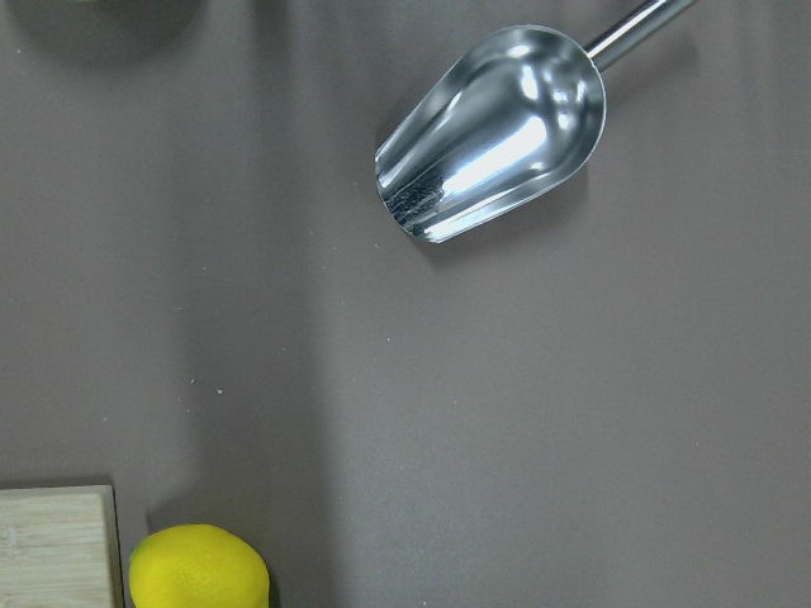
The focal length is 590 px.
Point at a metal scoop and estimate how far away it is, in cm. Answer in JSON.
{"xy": [494, 133], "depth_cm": 35.8}
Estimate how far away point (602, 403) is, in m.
0.392
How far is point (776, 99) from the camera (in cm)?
38.7
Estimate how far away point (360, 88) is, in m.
0.387
